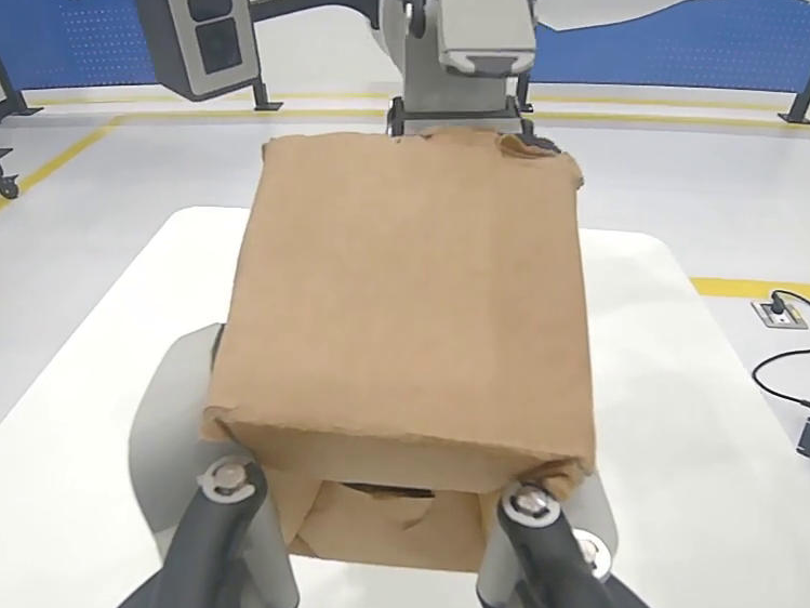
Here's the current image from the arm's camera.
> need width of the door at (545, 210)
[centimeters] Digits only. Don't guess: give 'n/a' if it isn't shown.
n/a
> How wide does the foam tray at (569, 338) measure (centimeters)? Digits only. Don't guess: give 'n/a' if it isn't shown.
n/a
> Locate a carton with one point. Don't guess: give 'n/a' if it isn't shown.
(403, 316)
